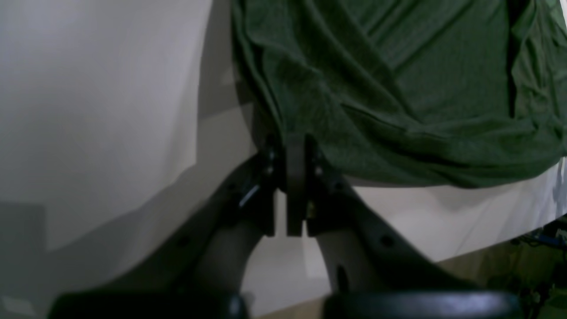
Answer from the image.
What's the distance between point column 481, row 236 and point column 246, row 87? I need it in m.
About 0.298 m
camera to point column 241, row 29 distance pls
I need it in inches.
About 4.9 in
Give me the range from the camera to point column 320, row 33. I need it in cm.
About 14.3 cm
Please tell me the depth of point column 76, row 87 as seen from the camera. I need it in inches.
About 3.9 in
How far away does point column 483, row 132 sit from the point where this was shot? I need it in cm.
About 22.8 cm
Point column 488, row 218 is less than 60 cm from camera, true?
Yes
